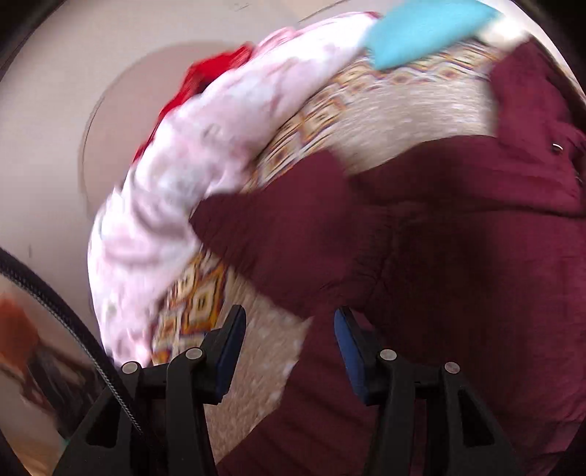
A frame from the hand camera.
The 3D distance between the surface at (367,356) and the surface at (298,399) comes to 12 centimetres.
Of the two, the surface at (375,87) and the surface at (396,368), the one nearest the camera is the surface at (396,368).
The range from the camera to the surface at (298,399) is 16 centimetres.
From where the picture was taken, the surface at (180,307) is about 42 centimetres away.
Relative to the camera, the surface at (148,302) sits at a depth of 45 centimetres.
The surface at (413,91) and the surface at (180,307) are 63 centimetres apart.
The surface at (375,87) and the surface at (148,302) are 73 centimetres apart.
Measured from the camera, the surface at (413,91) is 29 centimetres away.
